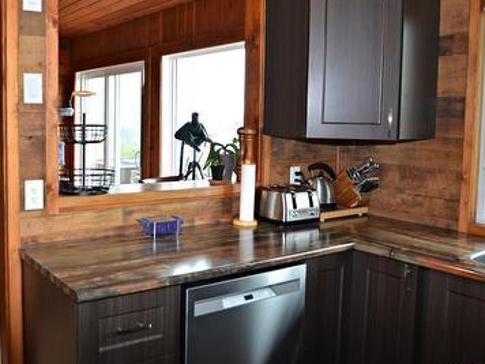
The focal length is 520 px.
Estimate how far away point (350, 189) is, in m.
2.90
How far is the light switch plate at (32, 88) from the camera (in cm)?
208.5
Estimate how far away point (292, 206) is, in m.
2.63
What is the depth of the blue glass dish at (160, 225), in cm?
232.0
